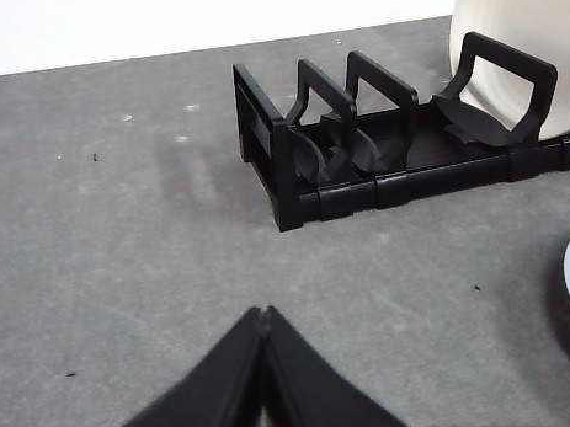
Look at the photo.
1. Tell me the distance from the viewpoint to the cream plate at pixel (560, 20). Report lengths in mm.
421 millimetres.
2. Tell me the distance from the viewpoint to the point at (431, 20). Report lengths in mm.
770 millimetres.
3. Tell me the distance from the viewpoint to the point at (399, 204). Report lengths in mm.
391 millimetres.
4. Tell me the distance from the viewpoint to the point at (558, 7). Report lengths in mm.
423 millimetres.
